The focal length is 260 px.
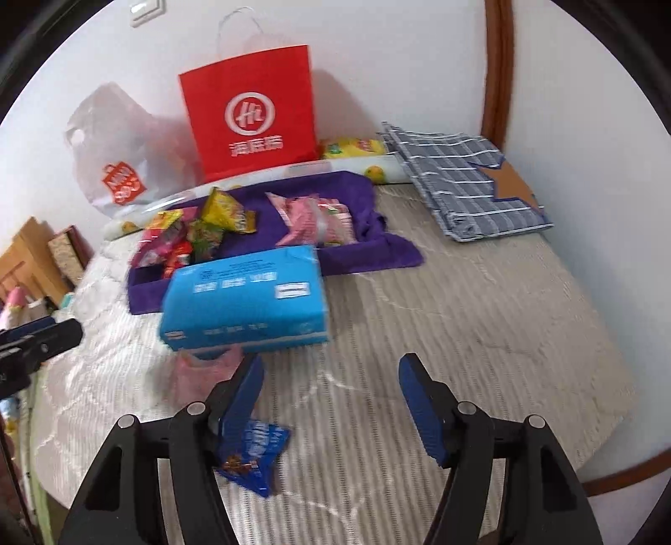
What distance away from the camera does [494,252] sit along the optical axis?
1.066ft

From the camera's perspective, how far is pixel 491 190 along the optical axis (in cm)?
37.9

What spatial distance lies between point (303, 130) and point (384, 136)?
201mm

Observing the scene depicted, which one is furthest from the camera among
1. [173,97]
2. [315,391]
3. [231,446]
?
[173,97]

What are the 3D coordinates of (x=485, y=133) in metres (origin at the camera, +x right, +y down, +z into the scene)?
(0.412, -0.423, 0.506)

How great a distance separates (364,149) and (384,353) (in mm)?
432

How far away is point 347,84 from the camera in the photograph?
431 mm

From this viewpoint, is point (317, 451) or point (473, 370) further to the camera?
point (473, 370)

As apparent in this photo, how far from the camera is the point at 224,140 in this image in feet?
1.268

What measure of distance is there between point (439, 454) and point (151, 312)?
345mm

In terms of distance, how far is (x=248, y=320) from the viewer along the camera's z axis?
0.658ft

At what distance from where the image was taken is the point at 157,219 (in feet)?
0.938

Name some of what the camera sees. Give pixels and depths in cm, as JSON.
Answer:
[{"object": "small blue snack packet", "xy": [256, 457], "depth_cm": 16.2}, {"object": "folded blue checked cloth", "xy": [461, 185], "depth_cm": 38.1}]

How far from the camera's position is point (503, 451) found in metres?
0.055

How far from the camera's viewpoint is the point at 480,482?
4.1 cm

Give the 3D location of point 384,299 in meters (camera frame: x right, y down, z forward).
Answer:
(0.058, 0.009, 0.278)

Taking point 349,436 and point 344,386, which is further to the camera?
point 344,386

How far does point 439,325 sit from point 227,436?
23.5cm
